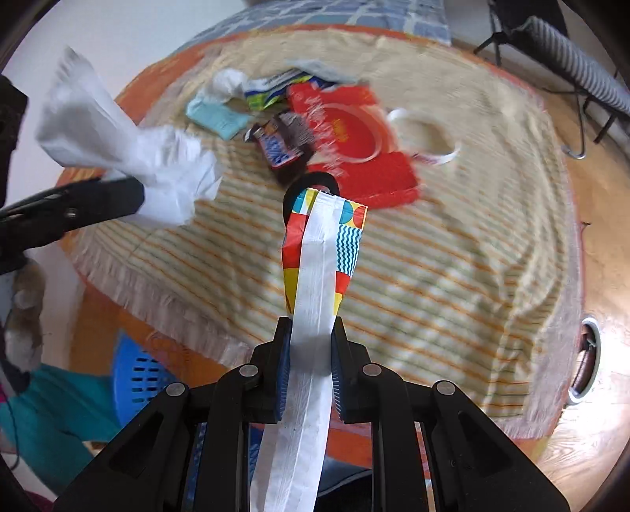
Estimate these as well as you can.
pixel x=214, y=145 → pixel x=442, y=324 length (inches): 10
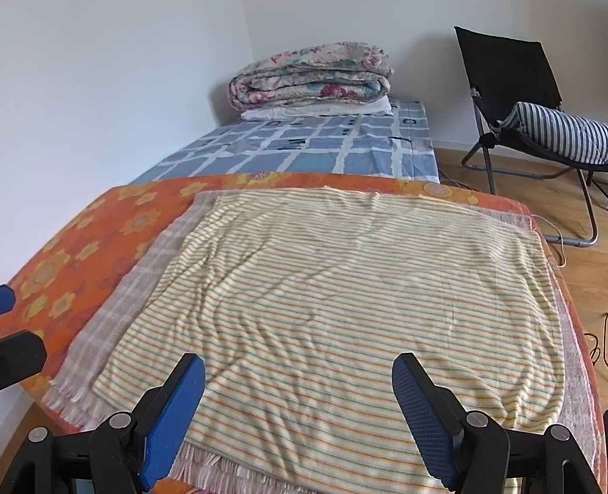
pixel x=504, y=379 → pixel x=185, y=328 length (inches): 14
